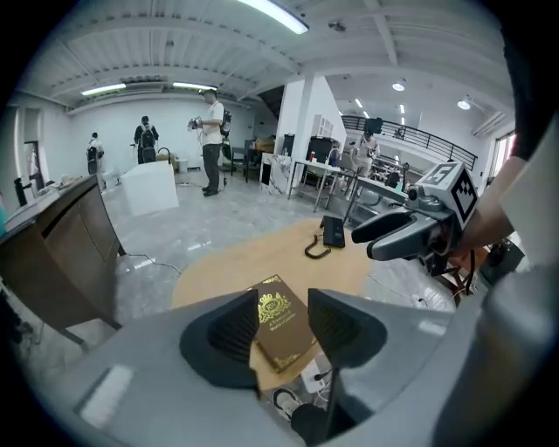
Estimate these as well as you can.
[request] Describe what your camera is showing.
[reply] A fisheye view of a bright, white-walled workspace shows a dark book and a black phone on a light wooden table, with a second gripper to the right and several people in the background.
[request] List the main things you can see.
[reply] Book, wooden table, black telephone, another gripper, people, desks, white box, ceiling lights
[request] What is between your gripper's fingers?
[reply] A dark brown book with gold markings
[request] If you measured from the camera, would the surface at (x=306, y=149) or the surface at (x=270, y=348) be closer?
[reply] The surface at (x=270, y=348)
